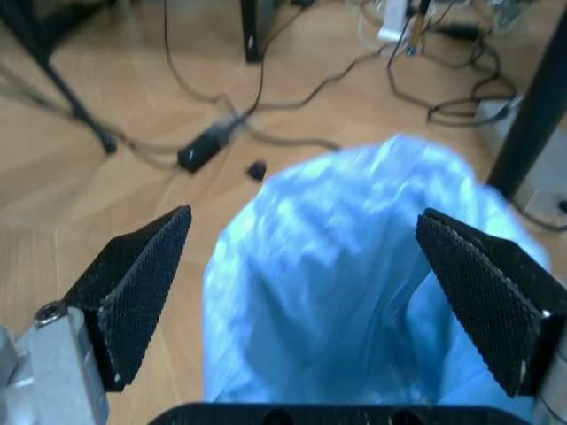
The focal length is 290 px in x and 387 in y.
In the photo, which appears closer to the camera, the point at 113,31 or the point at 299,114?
the point at 299,114

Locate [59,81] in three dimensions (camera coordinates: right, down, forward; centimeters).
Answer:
(-48.5, -21.7, 61.3)

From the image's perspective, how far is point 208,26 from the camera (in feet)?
4.161

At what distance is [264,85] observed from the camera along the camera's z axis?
91.9 cm

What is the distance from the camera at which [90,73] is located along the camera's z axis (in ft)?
3.466

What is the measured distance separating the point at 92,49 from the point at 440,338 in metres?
1.459

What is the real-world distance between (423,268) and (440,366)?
63 millimetres

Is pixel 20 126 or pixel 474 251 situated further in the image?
pixel 20 126

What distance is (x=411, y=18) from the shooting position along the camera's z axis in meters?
1.002

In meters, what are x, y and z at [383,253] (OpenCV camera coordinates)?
(0.089, 0.026, 0.257)

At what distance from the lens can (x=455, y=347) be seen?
230mm

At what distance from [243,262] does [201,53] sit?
1042 millimetres

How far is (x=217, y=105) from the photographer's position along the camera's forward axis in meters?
0.870

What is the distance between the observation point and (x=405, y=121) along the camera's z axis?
0.765m

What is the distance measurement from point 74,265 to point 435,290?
0.634 m

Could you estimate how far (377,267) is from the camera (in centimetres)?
26.2

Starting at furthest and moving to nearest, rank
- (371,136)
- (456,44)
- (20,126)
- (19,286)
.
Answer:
(456,44) > (20,126) > (371,136) > (19,286)

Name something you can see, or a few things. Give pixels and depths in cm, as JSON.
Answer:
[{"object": "bag", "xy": [354, 293], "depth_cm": 27.2}]
